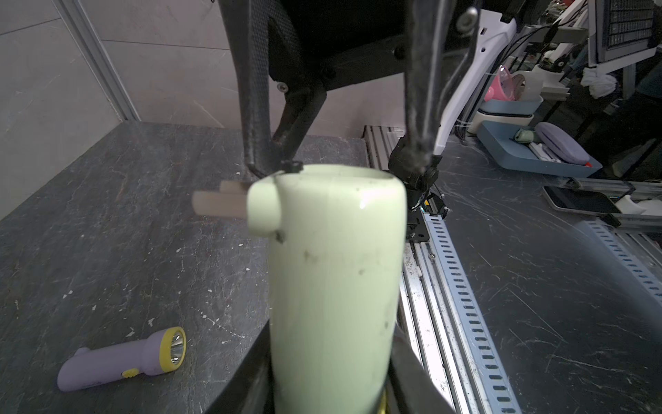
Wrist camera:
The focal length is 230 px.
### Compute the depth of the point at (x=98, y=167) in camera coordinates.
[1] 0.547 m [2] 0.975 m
1

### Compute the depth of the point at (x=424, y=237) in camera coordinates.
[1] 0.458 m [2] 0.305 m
1

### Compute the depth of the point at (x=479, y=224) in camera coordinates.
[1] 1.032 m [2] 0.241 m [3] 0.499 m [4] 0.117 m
3

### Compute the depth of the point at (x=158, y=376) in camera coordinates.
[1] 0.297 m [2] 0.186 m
1

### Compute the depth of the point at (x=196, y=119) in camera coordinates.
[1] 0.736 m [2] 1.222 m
1

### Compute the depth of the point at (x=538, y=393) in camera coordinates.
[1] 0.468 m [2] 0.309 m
2

